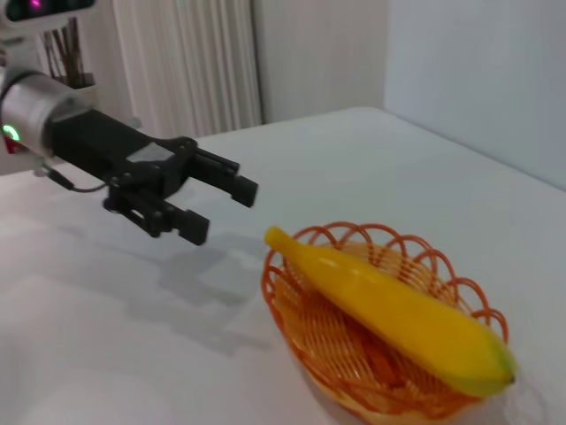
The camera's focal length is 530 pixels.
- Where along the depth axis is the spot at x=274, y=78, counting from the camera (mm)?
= 2127
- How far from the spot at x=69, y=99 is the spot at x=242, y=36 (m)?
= 1.84
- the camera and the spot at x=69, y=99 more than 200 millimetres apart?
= yep
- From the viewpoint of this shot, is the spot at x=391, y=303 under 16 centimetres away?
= nope
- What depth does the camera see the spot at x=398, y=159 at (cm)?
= 65
